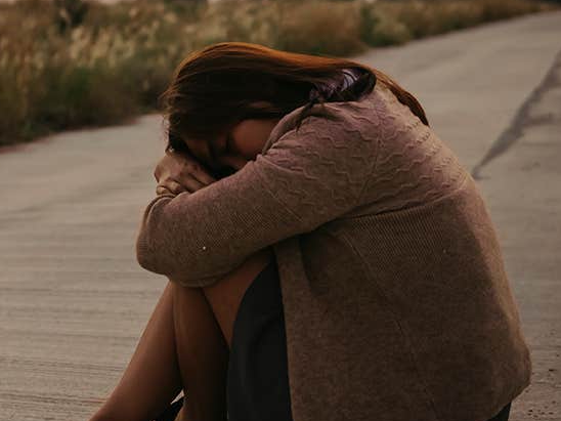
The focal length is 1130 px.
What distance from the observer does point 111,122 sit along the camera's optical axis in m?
11.1

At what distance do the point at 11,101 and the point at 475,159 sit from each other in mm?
4360

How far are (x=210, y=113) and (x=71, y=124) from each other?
8.71 meters

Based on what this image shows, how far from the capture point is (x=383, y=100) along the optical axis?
91.0 inches

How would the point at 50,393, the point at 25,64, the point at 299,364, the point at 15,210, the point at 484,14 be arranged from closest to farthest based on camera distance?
the point at 299,364
the point at 50,393
the point at 15,210
the point at 25,64
the point at 484,14

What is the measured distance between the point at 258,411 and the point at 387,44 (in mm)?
20633

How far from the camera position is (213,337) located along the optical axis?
7.95ft

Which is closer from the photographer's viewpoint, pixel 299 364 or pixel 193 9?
pixel 299 364

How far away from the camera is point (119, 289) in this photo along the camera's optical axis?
4467 mm

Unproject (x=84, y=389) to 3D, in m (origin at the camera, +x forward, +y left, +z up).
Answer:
(3.24, 0.57, -0.52)

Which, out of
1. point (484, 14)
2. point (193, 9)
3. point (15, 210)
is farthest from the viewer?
point (484, 14)

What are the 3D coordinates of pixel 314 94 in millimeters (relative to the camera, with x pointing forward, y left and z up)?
(2274, -68, 232)

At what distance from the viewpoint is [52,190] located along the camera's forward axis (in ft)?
23.4

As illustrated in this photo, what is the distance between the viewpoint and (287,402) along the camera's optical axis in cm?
224

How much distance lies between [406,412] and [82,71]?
30.8ft

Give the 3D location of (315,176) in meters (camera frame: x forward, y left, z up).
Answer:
(2.14, -0.07, 0.06)

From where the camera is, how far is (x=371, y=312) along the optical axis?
220 cm

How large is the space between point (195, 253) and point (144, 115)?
32.1ft

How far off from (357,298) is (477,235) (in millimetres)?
294

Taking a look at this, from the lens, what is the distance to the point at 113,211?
20.4 feet

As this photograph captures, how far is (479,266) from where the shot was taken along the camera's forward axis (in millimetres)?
2279

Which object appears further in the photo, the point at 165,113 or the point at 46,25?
the point at 46,25

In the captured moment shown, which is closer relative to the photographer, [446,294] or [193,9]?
[446,294]
